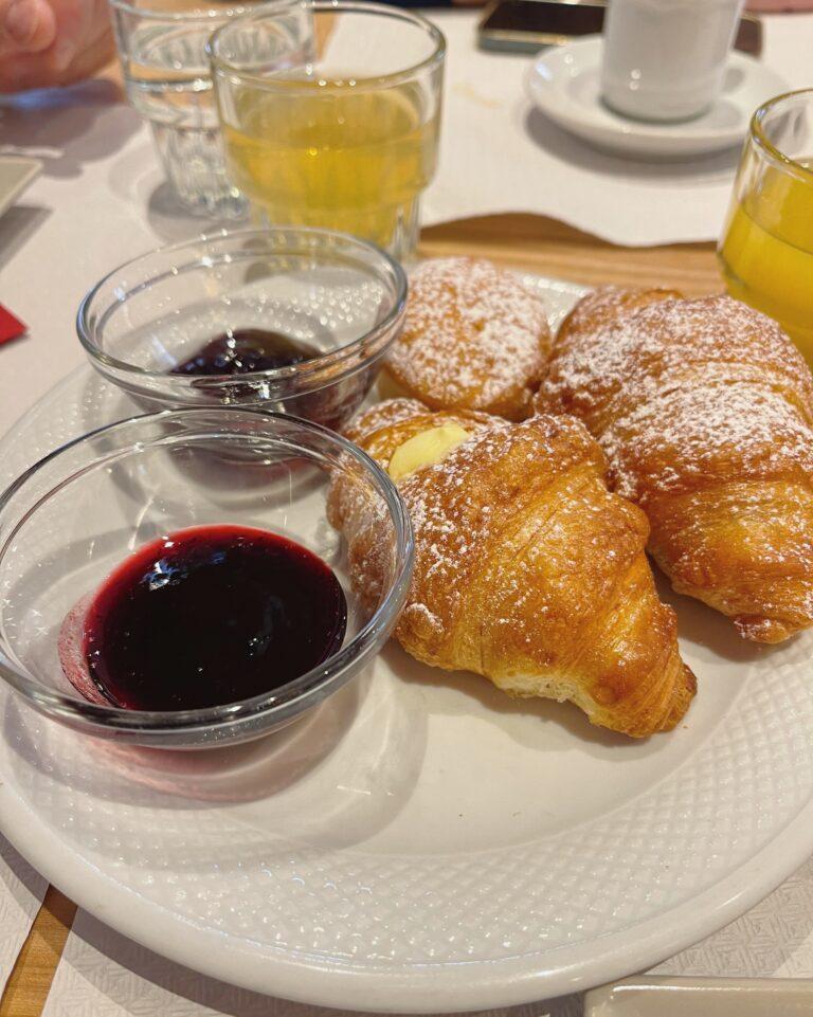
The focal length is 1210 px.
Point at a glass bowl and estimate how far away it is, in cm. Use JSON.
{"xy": [248, 297], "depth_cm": 36.2}
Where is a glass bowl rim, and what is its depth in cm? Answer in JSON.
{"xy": [248, 376], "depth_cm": 29.9}
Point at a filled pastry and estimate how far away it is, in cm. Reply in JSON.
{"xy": [520, 562], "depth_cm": 26.8}
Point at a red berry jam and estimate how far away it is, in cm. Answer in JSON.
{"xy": [211, 619], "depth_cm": 26.9}
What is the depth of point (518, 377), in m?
0.328
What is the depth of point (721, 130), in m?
0.453
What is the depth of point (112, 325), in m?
0.338
